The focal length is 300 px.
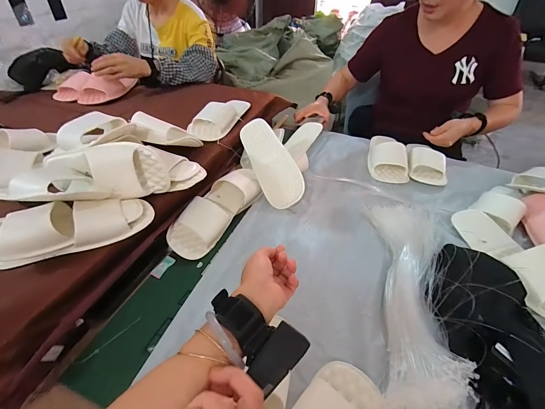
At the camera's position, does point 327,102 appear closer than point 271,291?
No

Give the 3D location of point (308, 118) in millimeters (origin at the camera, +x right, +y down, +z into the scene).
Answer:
(126, -301, 1041)

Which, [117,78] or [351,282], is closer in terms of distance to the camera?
[351,282]

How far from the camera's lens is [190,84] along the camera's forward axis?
1.027 meters

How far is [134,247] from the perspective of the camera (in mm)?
502

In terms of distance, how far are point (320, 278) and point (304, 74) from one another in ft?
4.209

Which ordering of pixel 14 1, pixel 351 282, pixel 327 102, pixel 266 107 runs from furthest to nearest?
1. pixel 14 1
2. pixel 327 102
3. pixel 266 107
4. pixel 351 282

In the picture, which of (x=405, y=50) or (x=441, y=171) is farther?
(x=405, y=50)

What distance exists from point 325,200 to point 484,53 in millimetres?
729

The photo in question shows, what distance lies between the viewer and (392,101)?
1087 mm

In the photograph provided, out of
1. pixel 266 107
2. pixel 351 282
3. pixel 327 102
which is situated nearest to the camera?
pixel 351 282

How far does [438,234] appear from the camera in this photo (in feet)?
2.128

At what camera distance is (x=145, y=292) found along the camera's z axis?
52.2cm

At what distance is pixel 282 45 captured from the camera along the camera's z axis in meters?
2.428

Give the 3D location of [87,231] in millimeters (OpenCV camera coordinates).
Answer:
(-279, 40, 446)

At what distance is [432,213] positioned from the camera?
2.270 ft

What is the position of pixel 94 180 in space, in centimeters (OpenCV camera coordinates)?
(-29.9, -4.0, 49.8)

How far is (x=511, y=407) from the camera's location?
0.378 m

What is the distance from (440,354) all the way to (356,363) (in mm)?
115

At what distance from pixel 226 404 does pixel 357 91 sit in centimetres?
135.4

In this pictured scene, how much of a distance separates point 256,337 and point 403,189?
595mm

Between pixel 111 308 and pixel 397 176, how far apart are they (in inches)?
28.37

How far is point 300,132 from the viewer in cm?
83.6
